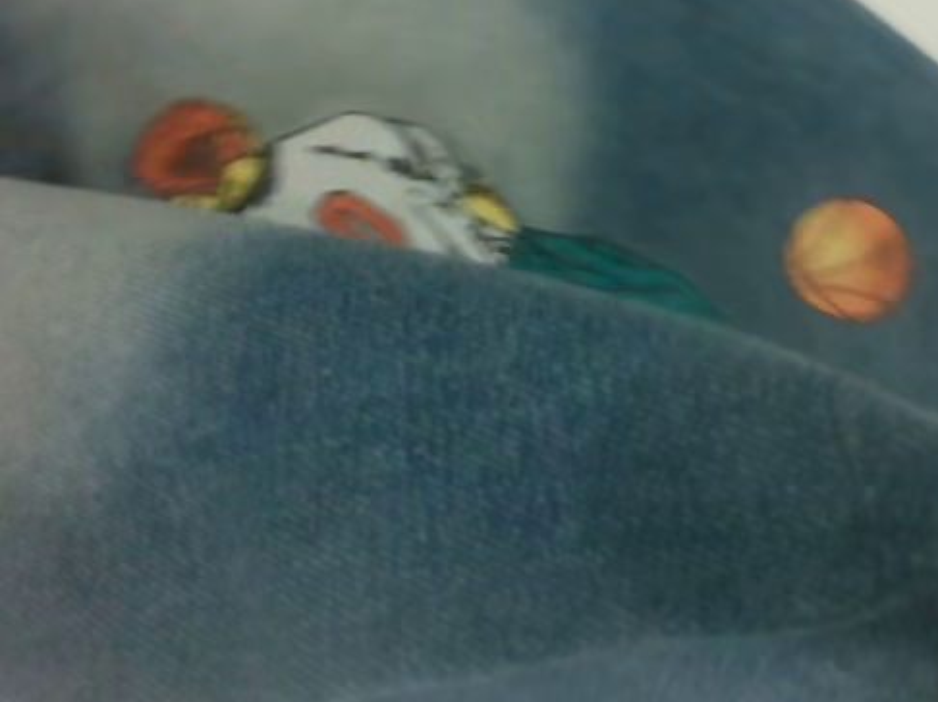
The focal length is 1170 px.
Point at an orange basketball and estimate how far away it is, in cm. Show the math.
Location: (848, 259)
Opposite edges: (784, 260), (911, 260)
Size in pixels = 911 - 784 = 127 px
Actual size: about 3.1 cm
Distance from the camera = focal length * actual size / size in pixels = 1170 * 3.1 / 127 = 28.6 cm
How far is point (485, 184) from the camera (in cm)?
29.3
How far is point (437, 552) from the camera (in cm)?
12.5
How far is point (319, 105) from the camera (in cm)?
29.5
